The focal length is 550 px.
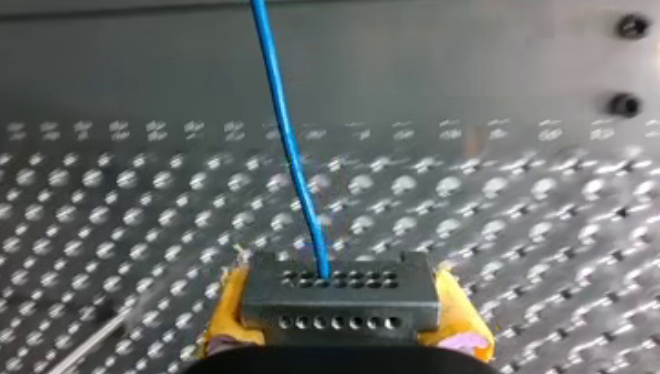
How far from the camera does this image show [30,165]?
0.952 ft

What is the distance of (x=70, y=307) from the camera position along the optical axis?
312 millimetres

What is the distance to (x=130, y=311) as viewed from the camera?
303mm

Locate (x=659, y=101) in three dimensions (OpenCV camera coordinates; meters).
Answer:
(0.129, -0.033, 0.218)

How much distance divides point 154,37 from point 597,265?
22.3 cm

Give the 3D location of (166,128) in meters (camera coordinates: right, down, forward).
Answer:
(-0.079, -0.028, 0.267)

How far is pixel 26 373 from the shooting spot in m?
0.33

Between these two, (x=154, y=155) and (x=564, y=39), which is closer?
(x=564, y=39)

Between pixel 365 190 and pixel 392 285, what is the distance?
5.50 inches

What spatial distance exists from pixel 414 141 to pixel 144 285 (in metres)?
0.17

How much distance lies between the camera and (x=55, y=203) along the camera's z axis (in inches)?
11.57

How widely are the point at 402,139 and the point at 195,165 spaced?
0.332ft

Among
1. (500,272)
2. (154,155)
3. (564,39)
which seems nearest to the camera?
(564,39)

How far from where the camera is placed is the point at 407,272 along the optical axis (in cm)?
11.9

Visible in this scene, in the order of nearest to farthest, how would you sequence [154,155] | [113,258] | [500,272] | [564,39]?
1. [564,39]
2. [500,272]
3. [154,155]
4. [113,258]

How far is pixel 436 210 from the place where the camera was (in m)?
0.25

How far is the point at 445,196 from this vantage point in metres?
0.25

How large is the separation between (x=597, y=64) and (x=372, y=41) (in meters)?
0.09

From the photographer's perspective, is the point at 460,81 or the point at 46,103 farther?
the point at 46,103

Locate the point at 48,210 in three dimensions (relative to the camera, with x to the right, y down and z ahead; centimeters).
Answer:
(-15.1, 1.3, 29.6)

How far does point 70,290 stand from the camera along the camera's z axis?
30.8 cm

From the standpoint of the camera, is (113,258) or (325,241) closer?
(325,241)

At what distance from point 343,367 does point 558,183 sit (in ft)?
0.61
